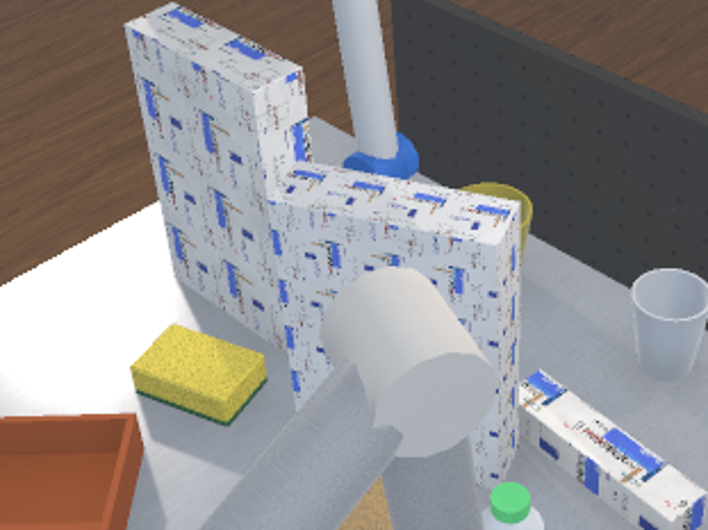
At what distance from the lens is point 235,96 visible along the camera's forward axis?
44.57 inches

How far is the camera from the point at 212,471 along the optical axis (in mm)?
1192

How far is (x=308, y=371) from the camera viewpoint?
1.15 metres

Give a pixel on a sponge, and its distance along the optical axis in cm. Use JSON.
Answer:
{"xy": [199, 374], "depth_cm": 123.9}

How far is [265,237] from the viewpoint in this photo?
1217 millimetres

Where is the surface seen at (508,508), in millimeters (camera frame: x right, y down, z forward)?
(116, 183, 991)

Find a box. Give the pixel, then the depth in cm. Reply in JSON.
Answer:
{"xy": [219, 155], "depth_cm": 120.4}

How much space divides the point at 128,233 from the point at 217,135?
0.32 m

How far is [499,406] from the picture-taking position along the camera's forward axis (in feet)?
3.55

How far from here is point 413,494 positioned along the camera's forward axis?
0.72 metres

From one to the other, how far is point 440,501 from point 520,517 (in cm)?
28.5

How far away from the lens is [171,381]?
4.051 ft

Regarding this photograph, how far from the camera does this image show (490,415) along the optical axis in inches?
42.88

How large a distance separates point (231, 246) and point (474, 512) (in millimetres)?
578

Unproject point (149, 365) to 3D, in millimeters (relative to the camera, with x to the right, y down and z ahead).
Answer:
(-191, 93, 1254)

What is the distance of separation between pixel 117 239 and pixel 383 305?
0.84m
